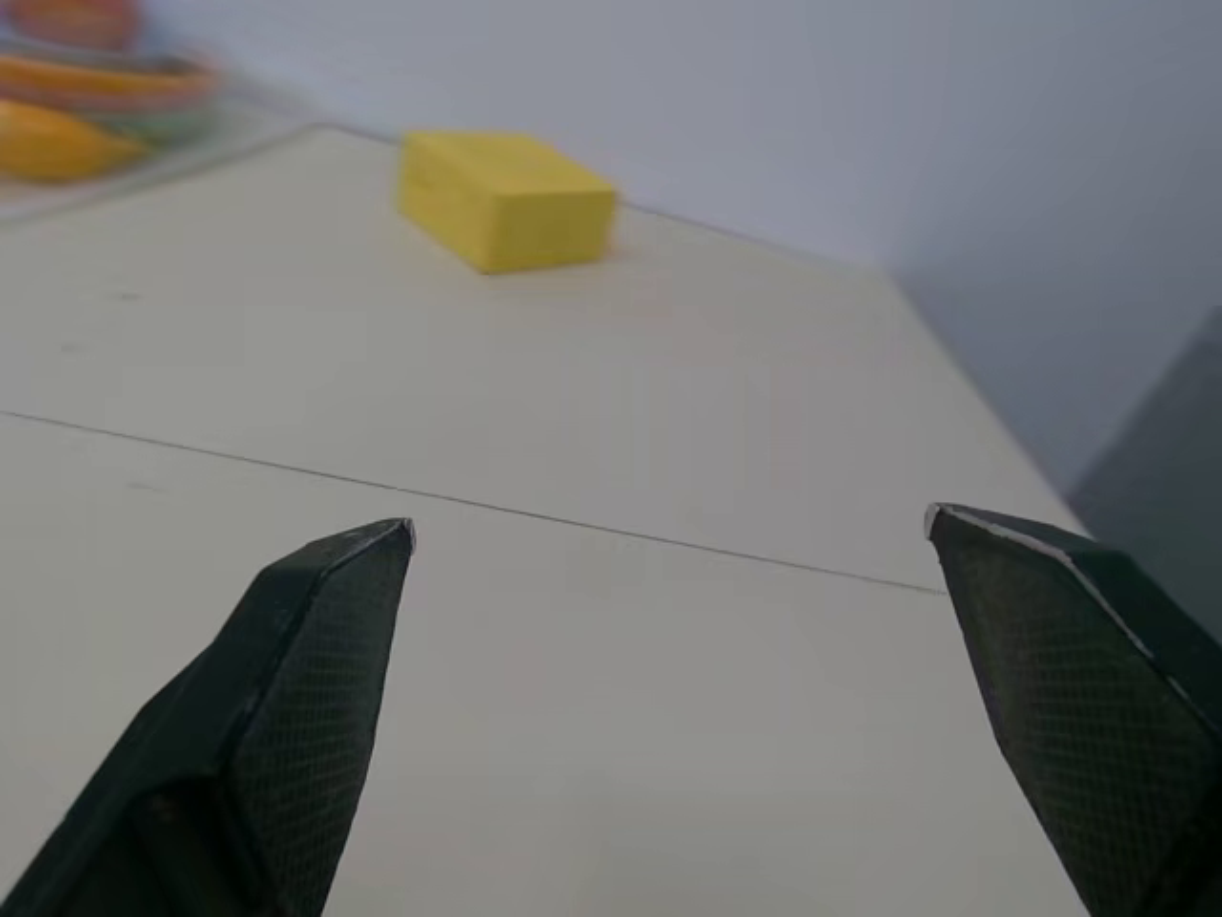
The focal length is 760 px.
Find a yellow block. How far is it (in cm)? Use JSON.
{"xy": [506, 197], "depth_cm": 42.2}
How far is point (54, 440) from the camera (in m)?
0.251
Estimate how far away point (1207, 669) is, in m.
0.062
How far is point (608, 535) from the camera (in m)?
0.286
